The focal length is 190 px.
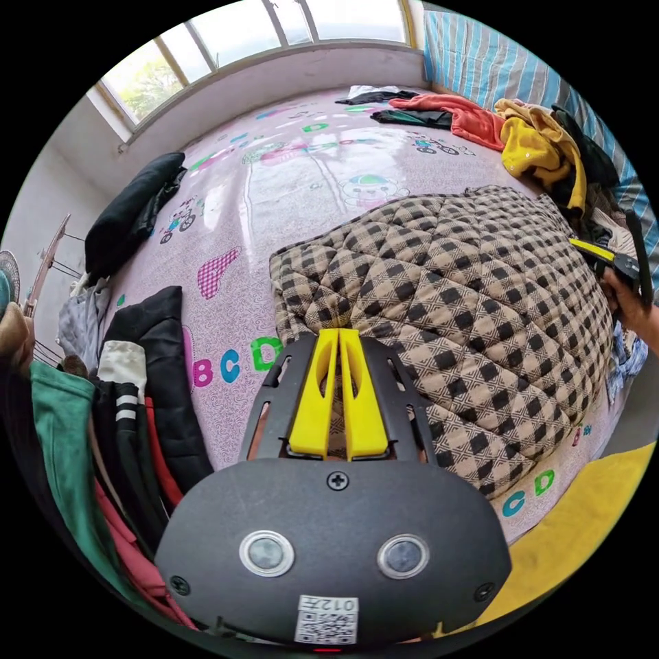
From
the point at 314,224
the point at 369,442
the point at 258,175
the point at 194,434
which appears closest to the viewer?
the point at 369,442

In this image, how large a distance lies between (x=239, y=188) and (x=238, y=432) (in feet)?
1.477

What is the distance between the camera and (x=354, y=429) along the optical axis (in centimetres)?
6.7

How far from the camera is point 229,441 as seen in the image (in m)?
0.180

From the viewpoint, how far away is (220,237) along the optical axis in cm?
27.0

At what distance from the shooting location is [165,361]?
0.191 m

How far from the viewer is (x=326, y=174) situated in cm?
27.9

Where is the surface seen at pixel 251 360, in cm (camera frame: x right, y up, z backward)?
(-8.6, -2.6, -19.2)

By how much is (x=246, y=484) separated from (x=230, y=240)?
32.0 cm

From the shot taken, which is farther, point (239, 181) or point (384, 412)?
point (239, 181)

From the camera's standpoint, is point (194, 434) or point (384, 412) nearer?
point (384, 412)

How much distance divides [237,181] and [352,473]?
53.2cm

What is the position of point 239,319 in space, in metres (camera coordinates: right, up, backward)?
(-0.110, 0.018, -0.211)

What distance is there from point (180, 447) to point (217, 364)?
11.5 cm

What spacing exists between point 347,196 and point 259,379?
28.4 cm

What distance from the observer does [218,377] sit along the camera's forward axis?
20.5 cm

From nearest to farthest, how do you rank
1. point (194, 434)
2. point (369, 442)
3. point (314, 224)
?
point (369, 442)
point (194, 434)
point (314, 224)

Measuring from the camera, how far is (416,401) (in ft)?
0.254

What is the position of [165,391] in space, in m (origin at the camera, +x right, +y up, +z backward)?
(-0.206, -0.070, -0.178)

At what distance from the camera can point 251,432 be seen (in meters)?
0.065

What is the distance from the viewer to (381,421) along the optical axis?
6.9cm

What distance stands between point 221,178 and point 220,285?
0.385 metres

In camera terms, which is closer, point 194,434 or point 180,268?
point 194,434
